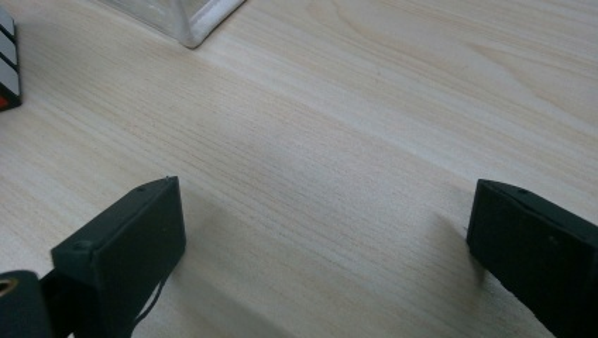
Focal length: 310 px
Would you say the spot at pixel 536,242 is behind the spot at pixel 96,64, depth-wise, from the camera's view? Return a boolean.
False

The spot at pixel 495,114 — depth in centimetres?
12.3

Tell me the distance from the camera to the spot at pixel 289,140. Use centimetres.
11.6

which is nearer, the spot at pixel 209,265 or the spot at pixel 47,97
spot at pixel 209,265

